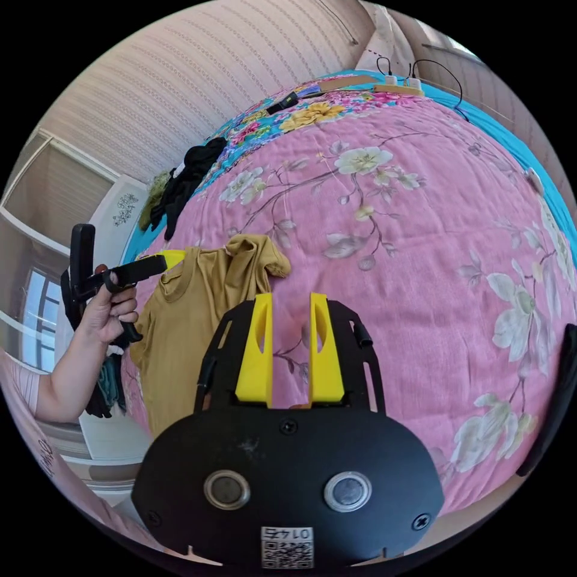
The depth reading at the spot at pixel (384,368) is 13.9 cm.
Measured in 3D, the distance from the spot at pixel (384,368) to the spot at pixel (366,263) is 11.4 cm.
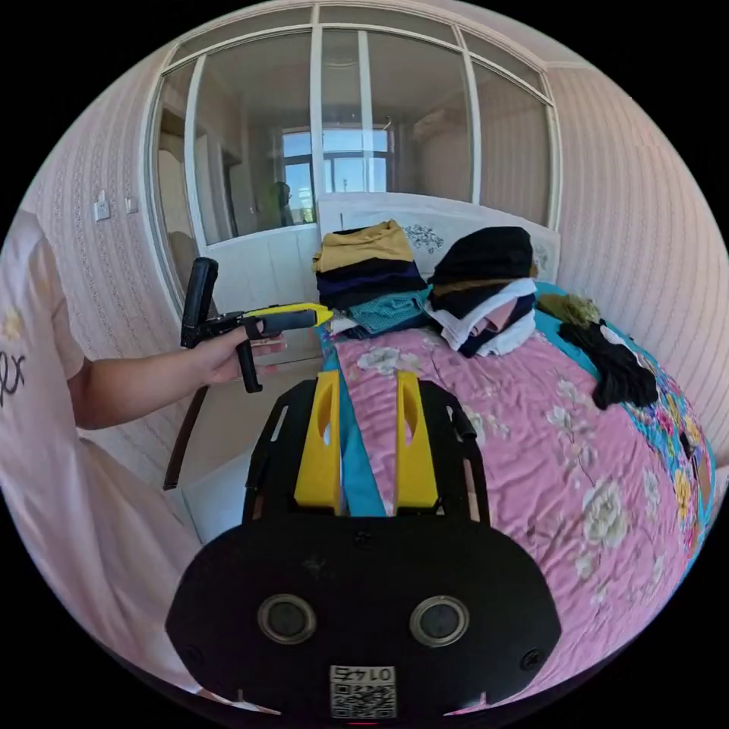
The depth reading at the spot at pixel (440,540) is 4.2 cm.
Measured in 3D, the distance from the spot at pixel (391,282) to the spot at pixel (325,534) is 69.7 cm.
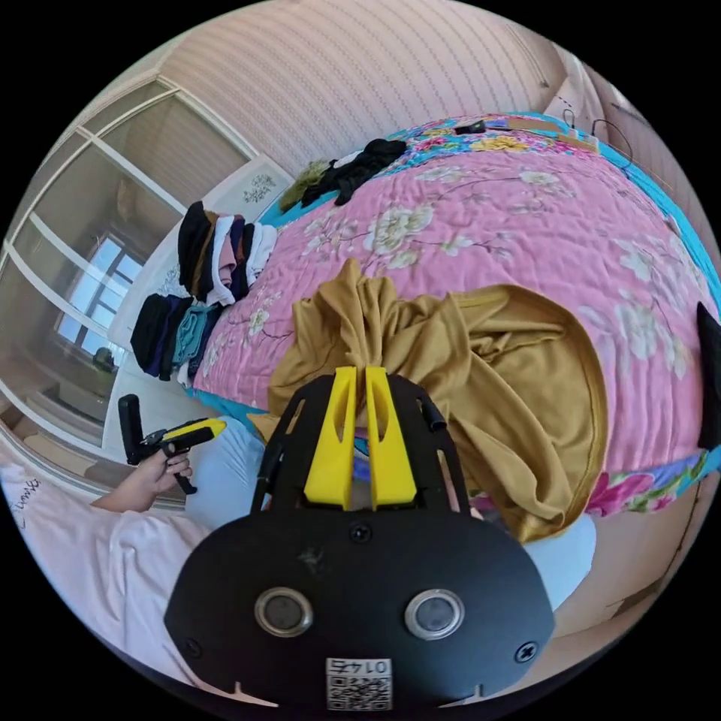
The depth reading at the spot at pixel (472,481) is 19.5 cm.
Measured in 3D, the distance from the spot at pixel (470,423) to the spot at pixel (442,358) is 7.4 cm.
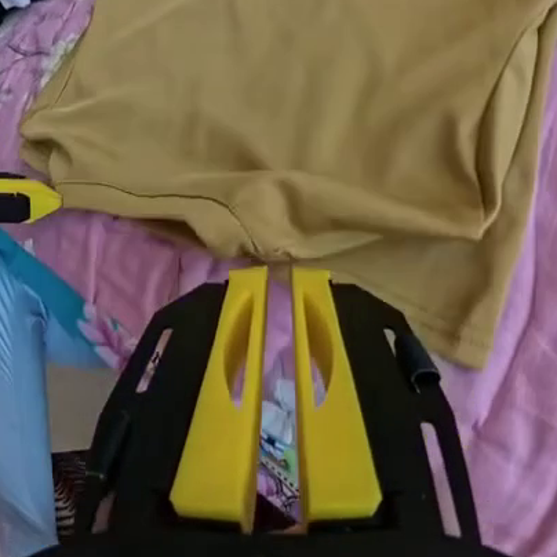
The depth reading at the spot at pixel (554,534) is 15.0 cm.
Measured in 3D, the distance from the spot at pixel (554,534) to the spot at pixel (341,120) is 27.8 cm.
